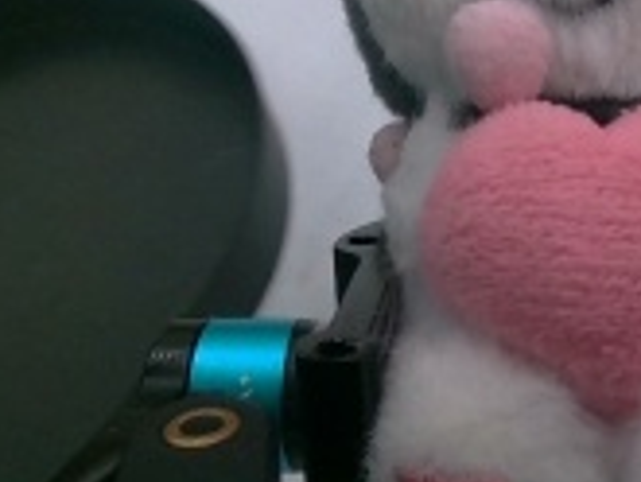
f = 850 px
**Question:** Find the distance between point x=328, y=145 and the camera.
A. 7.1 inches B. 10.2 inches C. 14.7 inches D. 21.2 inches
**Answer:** B

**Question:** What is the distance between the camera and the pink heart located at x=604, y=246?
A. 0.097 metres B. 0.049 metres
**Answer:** B

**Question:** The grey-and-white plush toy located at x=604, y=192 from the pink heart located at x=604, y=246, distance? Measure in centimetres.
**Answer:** 0.4 centimetres.

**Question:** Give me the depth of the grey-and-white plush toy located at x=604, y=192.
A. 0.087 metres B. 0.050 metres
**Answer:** B

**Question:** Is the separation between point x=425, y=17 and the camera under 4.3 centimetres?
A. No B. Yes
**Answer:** A

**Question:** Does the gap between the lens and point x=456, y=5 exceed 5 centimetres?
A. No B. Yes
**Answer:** B

